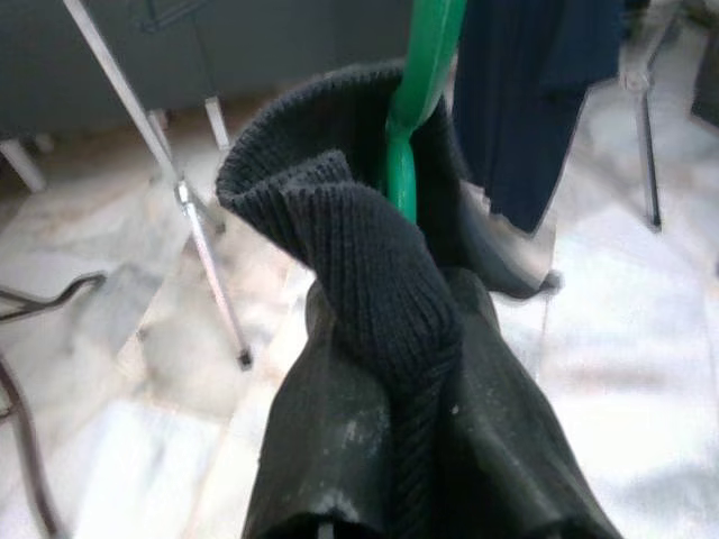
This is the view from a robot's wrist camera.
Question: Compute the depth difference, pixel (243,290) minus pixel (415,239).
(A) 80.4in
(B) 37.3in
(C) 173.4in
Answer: (B) 37.3in

